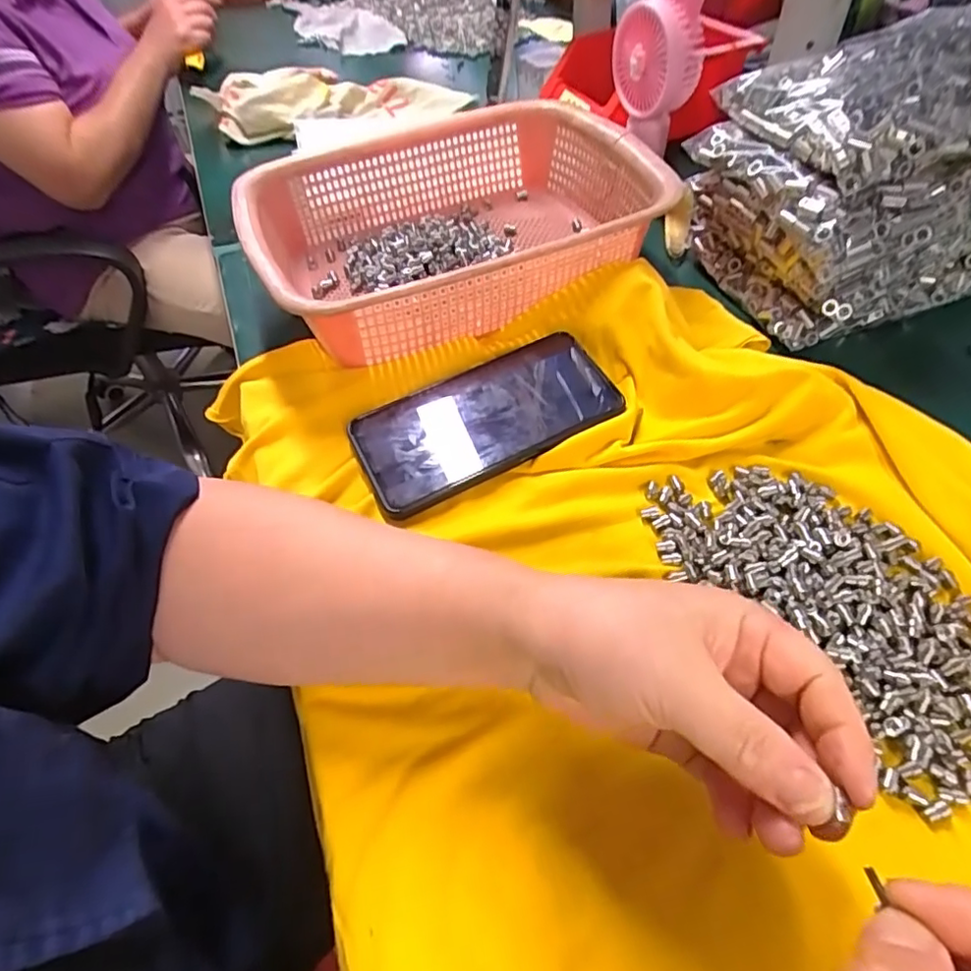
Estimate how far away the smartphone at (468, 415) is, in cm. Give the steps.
Opposite edges: (365, 476), (597, 365)
True size across the line of sight ≈ 16.1 cm
Size in pixels = √((597 − 365)² + (476 − 365)²) = 257 px
Focal length ≈ 580 px
Distance = focal length × true size / size in pixels = 580 × 16.1 / 257 = 36.3 cm
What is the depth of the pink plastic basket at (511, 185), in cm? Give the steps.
Opposite edges: (261, 279), (674, 173)
True size across the line of sight ≈ 32.8 cm
Size in pixels = √((674 − 261)² + (279 − 173)²) = 426 px
Distance = focal length × true size / size in pixels = 580 × 32.8 / 426 = 44.7 cm
